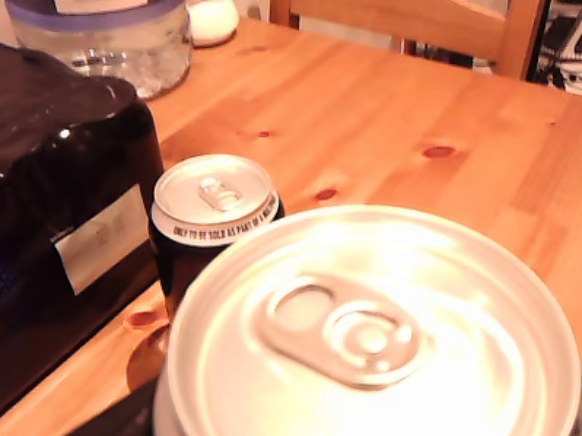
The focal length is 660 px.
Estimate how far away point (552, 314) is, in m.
0.090
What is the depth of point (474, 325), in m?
0.088
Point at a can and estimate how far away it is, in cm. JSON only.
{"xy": [213, 199], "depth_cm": 30.3}
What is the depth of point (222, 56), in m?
0.678
